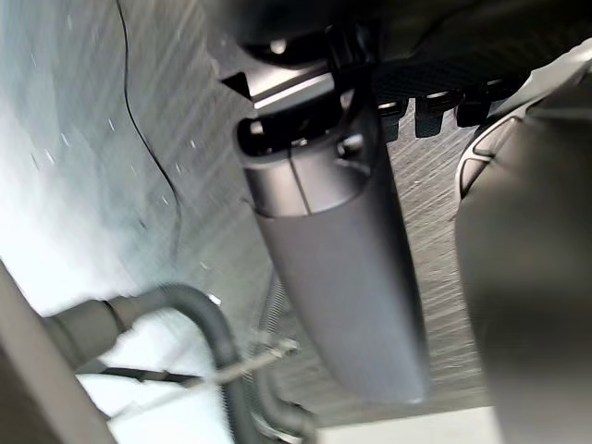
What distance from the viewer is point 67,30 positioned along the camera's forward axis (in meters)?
0.766

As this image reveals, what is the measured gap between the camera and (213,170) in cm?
73.0

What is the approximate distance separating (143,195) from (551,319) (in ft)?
3.125

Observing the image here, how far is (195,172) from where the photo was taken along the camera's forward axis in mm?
752

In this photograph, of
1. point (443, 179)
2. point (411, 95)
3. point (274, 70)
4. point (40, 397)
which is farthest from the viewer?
point (443, 179)

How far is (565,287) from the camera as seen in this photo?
0.348 ft

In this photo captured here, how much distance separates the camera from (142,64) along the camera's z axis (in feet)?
2.328

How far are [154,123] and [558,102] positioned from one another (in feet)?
2.710

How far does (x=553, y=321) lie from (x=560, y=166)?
0.087 meters

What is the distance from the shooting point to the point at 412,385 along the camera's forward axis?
71 millimetres

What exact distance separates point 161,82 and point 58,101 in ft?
1.425

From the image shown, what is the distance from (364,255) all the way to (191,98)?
76.9 cm

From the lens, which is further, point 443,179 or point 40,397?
point 443,179

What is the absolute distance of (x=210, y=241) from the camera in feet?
2.646

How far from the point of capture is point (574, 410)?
0.083 m

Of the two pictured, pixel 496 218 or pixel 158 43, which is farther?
pixel 158 43

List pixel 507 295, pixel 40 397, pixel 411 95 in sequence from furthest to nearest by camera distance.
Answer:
pixel 40 397 → pixel 507 295 → pixel 411 95

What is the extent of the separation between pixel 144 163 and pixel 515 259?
0.899m

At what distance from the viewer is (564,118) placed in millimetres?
168

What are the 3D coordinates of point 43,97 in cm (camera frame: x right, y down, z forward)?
(-83.4, -41.3, 88.2)

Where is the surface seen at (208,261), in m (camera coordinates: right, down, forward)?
(-0.280, 0.106, 0.834)

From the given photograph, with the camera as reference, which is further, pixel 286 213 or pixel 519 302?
pixel 519 302

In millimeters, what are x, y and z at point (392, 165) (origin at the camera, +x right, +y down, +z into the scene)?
(197, -132, 607)
